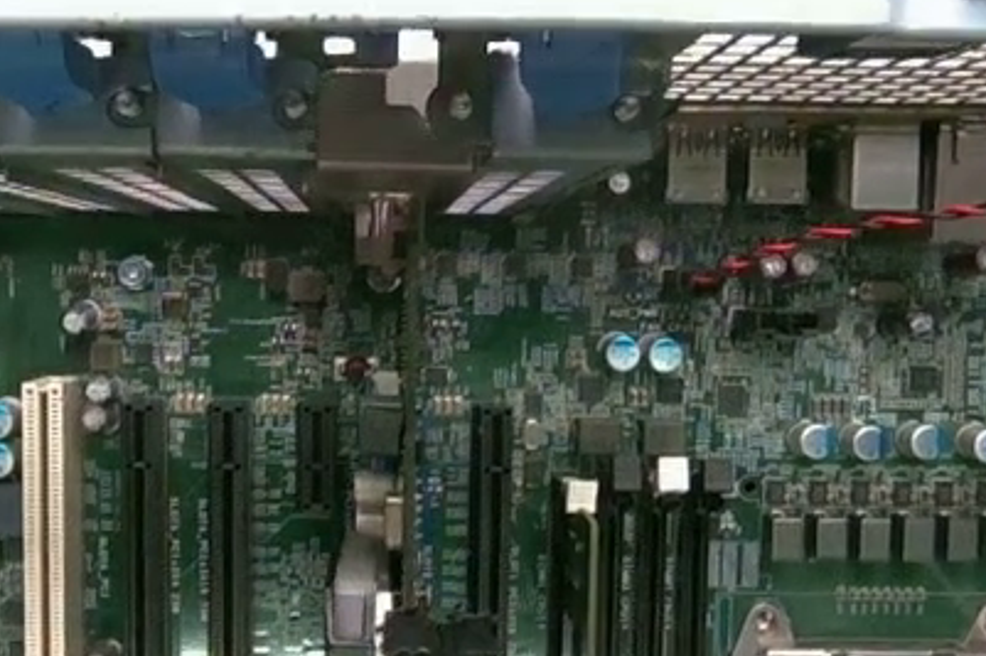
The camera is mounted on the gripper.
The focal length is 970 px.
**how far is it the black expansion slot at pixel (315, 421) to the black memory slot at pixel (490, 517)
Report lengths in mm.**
46 millimetres

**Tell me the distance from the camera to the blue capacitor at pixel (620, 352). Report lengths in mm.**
221 millimetres

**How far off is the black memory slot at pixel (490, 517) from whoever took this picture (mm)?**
226 millimetres

